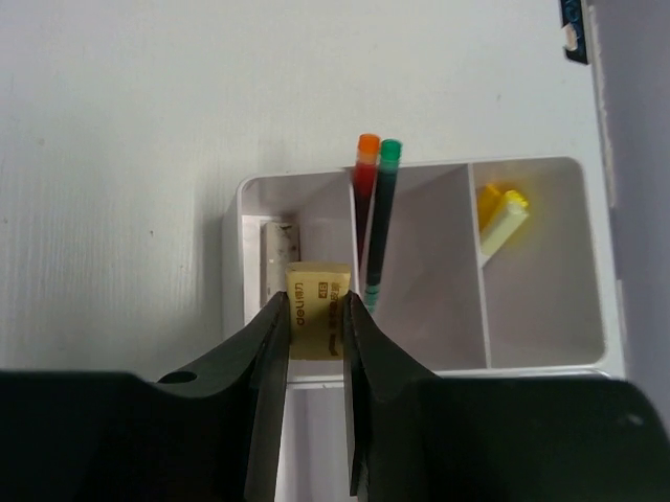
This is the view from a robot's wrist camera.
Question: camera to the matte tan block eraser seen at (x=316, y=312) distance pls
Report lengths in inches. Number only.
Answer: 5.6

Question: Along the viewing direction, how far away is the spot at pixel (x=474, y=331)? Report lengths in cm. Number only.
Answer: 18.3

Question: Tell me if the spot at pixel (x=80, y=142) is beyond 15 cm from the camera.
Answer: Yep.

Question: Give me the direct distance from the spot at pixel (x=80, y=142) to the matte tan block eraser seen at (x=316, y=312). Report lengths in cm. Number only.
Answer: 18.3

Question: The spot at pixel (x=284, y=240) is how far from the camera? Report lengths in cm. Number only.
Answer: 25.7

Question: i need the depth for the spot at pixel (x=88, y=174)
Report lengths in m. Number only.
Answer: 0.229

